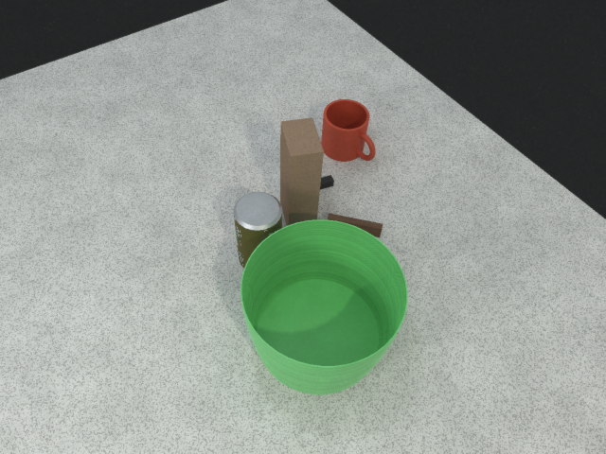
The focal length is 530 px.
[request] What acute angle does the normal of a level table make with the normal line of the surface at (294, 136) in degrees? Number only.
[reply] 0
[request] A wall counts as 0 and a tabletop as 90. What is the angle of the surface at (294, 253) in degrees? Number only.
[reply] 6
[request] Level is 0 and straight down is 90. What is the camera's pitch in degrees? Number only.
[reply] 54
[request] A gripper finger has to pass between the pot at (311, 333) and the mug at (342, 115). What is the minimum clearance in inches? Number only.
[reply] 8.8
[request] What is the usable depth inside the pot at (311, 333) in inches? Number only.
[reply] 5.1
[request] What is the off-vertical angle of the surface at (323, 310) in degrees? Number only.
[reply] 90
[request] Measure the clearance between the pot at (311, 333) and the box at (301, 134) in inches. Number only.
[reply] 3.0
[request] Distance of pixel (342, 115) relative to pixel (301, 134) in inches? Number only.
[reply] 9.7
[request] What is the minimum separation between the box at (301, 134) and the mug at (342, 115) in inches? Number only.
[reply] 3.8
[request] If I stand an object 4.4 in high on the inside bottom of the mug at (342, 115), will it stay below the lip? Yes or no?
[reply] No.
